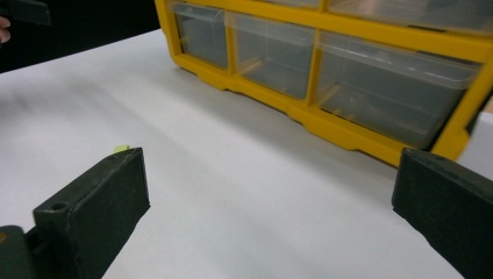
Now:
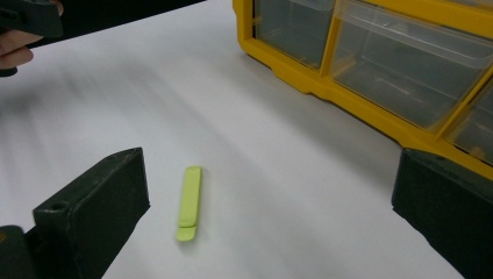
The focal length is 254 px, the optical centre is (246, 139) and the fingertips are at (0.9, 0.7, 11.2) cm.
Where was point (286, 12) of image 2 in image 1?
[209, 32]
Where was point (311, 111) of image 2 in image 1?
[226, 101]
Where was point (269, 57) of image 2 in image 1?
[195, 66]
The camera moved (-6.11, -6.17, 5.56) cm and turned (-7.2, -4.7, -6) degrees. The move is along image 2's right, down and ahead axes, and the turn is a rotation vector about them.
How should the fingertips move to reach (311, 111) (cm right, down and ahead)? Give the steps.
Same point in image 1: (226, 101)
Lens distortion: small
Without the rotation = (226, 101) rotated by (7.2, 4.7, 6) degrees = (252, 67)
Disparity in x = 252 − 311 = -59 px
Pixels from centre = 252 − 246 = 6 px
Depth = (focal length × move right − pixels from centre × move ahead) ÷ disparity = (254 × (-6.11) − 6 × 5.56) ÷ (-59) = (-1551.94 − 33.36) ÷ (-59) = -1585.3 ÷ (-59) = 26.9 cm
Right of the camera = (x − centre x) × depth ÷ focal length = (311 − 246) × 26.9 ÷ 254 = 6.9 cm
Down from the camera = (y − centre y) × depth ÷ focal length = (111 − 139) × 26.9 ÷ 254 = -3.0 cm
From the fingertips = (right, down, depth) − fingertips = (6.9, -3.0, 26.9) − (0.9, 0.7, 11.2) = (6.0, -3.7, 15.7) cm
Would the fingertips close on that exact spot? no
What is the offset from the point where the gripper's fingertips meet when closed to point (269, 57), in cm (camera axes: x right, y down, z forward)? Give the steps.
Same point in image 1: (195, 66)
Lens distortion: small
Without the rotation = (195, 66) rotated by (7.2, 4.7, 6) degrees = (224, 27)
Disparity in x = 224 − 269 = -45 px
Pixels from centre = 224 − 246 = -22 px
Depth = (focal length × move right − pixels from centre × move ahead) ÷ disparity = (254 × (-6.11) − (-22) × 5.56) ÷ (-45) = (-1551.94 − (-122.32)) ÷ (-45) = -1429.62 ÷ (-45) = 31.8 cm
Right of the camera = (x − centre x) × depth ÷ focal length = (269 − 246) × 31.8 ÷ 254 = 2.9 cm
Down from the camera = (y − centre y) × depth ÷ focal length = (57 − 139) × 31.8 ÷ 254 = -10.3 cm
From the fingertips = (right, down, depth) − fingertips = (2.9, -10.3, 31.8) − (0.9, 0.7, 11.2) = (2.0, -11.0, 20.6) cm
Would the fingertips close on that exact spot? no
